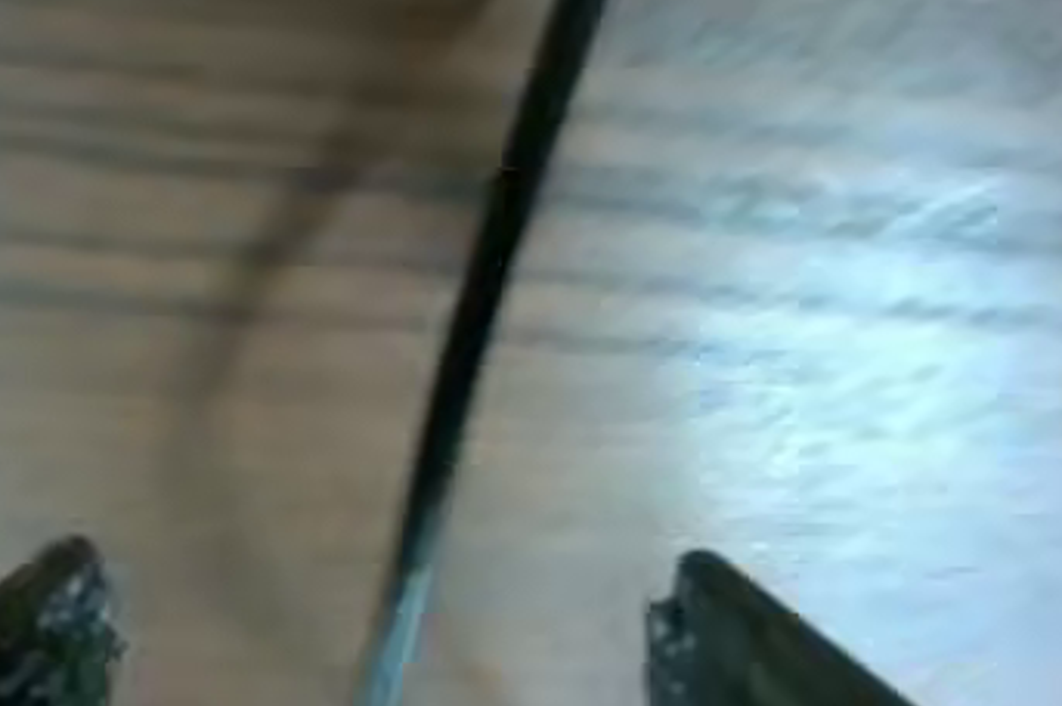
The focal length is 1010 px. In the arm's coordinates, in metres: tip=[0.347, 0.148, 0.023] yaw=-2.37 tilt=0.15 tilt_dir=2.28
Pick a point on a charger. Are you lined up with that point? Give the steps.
Charger: at (512, 199)
Spot straight below the gripper: (396, 360)
Offset right in the picture ≈ 0.012 m
Offset up in the picture ≈ 0.027 m
Picture right, in the arm's axes = (cos(yaw), sin(yaw)) = (cos(-2.37), sin(-2.37)) = (-0.717, -0.697)
Picture up, in the arm's axes = (-sin(yaw), cos(yaw)) = (0.697, -0.717)
Move = offset right × picture right + offset up × picture up = 0.012 × (-0.717, -0.697) + 0.027 × (0.697, -0.717) = (0.010, -0.028) m
New position = tip + move = (0.347, 0.148) + (0.010, -0.028) = (0.357, 0.120) m
Length of the move = √(0.010² + (-0.028)²) = 0.030 m
Lined up (within 0.02 m)? 0.030 ≥ 0.02, so no
